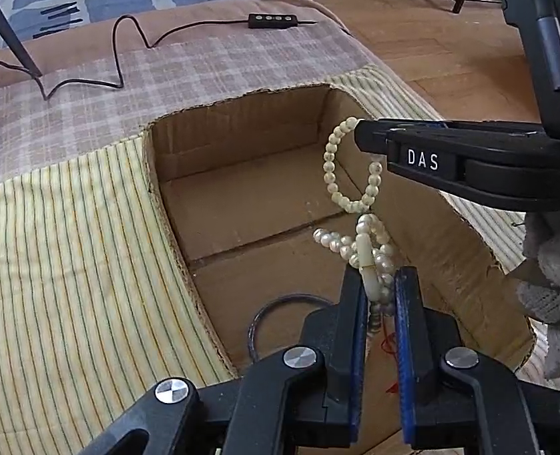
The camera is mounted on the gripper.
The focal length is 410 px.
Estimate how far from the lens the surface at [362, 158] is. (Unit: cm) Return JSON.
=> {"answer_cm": 32.5}
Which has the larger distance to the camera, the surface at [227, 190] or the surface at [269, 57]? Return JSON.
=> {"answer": "surface at [269, 57]"}
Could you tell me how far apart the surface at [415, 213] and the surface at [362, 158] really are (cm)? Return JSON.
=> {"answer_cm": 6.7}
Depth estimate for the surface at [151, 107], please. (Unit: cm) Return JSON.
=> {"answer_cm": 38.6}
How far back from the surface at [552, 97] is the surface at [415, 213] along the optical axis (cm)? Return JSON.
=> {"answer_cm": 18.8}
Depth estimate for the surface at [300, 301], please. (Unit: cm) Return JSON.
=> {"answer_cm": 27.4}
